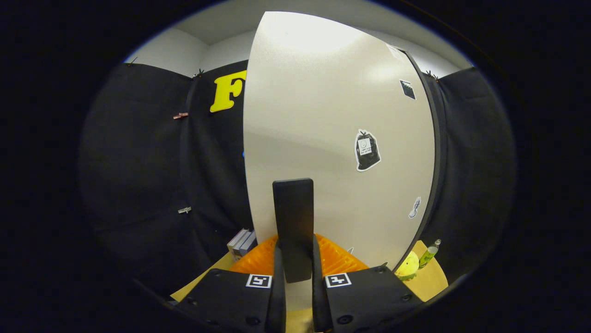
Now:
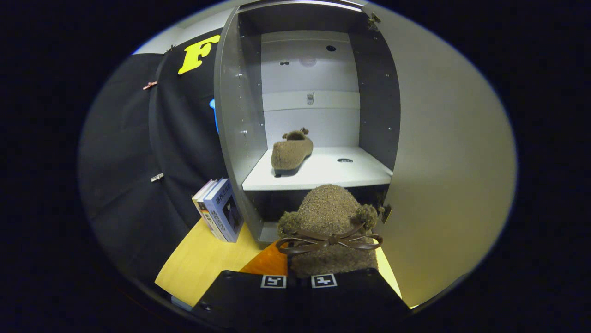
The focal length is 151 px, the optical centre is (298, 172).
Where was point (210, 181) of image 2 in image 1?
[243, 230]
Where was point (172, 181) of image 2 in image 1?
[199, 215]
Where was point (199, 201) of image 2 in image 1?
[235, 248]
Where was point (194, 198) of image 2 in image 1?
[229, 244]
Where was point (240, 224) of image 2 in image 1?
hidden
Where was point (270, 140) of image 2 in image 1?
hidden
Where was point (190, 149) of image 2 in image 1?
[221, 192]
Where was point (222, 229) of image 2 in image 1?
hidden
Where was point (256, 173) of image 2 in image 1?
hidden
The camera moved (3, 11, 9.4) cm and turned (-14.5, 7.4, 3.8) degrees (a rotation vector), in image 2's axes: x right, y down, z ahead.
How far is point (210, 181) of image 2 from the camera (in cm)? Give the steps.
In image 1: (243, 230)
Lens distortion: too large to triangulate
Depth ≈ 50.2 cm
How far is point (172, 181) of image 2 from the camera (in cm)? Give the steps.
In image 1: (199, 215)
Lens distortion: too large to triangulate
Depth ≈ 66.6 cm
